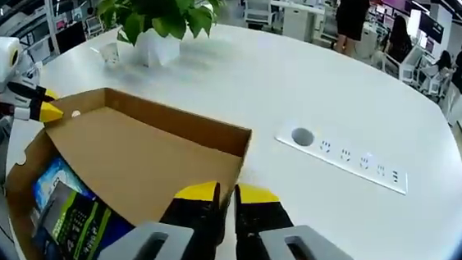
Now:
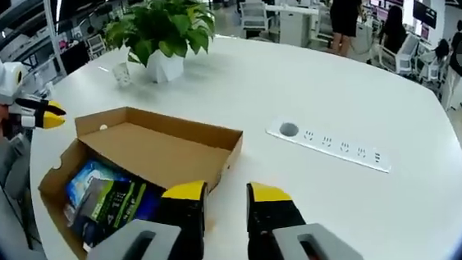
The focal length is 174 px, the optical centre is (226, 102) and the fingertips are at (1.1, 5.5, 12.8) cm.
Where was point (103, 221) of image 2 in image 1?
[63, 245]
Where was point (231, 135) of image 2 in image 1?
[236, 135]
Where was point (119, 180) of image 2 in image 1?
[82, 193]
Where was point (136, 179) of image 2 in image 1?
[98, 200]
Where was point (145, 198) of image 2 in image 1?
[110, 230]
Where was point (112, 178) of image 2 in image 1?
[76, 188]
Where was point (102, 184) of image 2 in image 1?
[67, 193]
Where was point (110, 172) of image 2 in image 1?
[75, 179]
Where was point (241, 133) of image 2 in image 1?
[250, 133]
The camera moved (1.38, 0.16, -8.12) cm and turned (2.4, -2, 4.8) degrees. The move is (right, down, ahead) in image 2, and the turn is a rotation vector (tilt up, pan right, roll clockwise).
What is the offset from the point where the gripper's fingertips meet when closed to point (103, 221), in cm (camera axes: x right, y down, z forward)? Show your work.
Match in image 1: (63, 245)
Lens distortion: too large to triangulate
Depth by eye ≈ 14.2 cm
Right of the camera ≈ -15.9 cm
Down from the camera ≈ 15.6 cm
Offset = (right, down, depth) - fingertips = (-15.9, 15.6, 14.2) - (1.1, 5.5, 12.8) = (-17.0, 10.1, 1.4) cm
Between the fingers? no
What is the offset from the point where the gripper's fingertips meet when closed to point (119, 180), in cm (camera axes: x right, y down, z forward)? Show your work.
Match in image 1: (82, 193)
Lens distortion: too large to triangulate
Depth by eye ≈ 20.6 cm
Right of the camera ≈ -16.0 cm
Down from the camera ≈ 11.7 cm
Offset = (right, down, depth) - fingertips = (-16.0, 11.7, 20.6) - (1.1, 5.5, 12.8) = (-17.1, 6.2, 7.8) cm
Between the fingers? no
